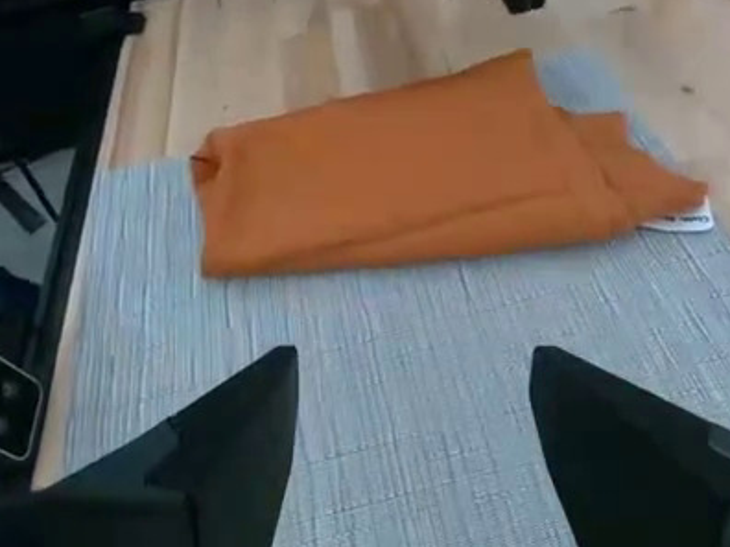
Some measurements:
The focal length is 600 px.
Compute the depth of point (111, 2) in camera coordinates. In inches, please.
Approx. 21.7 inches.
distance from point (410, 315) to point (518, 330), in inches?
Approx. 2.2 inches.
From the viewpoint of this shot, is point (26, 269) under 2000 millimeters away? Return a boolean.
True
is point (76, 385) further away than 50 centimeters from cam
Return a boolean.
False
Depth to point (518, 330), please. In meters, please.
Approx. 0.301 meters.
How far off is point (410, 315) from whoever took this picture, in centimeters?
Approx. 31.6 centimeters.
